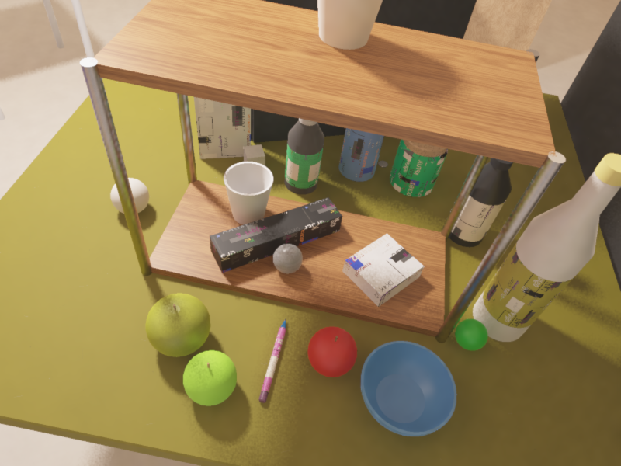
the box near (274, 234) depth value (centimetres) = 69.3
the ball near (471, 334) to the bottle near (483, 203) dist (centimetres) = 19.9
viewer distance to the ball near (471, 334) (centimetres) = 63.1
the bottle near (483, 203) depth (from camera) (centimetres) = 70.8
